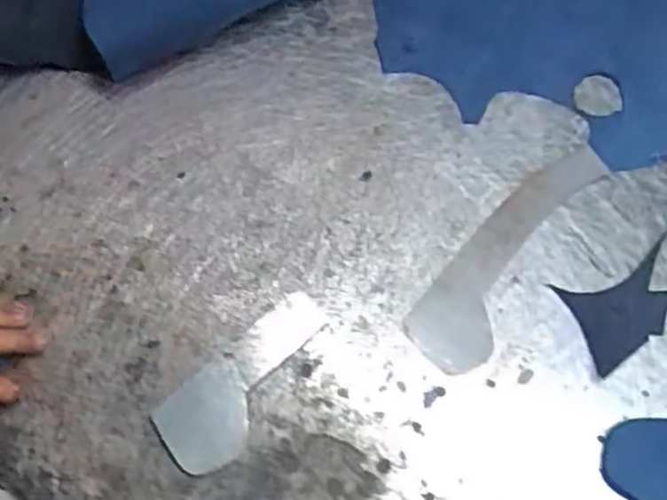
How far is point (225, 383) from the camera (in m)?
0.50
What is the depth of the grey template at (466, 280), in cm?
55.6
